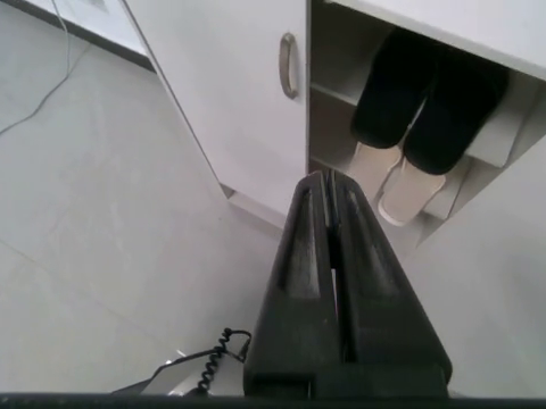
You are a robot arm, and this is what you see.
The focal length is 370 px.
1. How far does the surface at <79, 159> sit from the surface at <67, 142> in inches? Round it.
about 3 inches
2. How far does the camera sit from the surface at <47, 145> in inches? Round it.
about 39 inches
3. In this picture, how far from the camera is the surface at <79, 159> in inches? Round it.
about 38 inches
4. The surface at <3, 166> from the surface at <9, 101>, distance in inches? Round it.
about 8 inches
